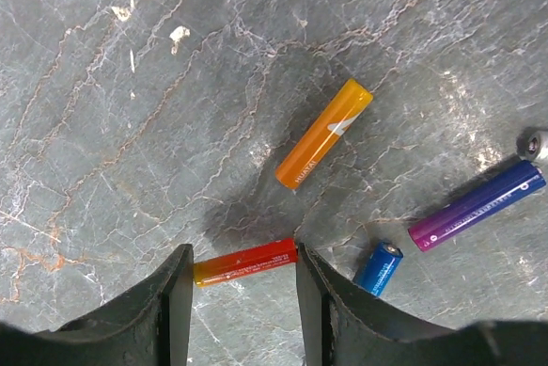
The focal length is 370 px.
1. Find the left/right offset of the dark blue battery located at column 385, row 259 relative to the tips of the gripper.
5.2 centimetres to the right, more or less.
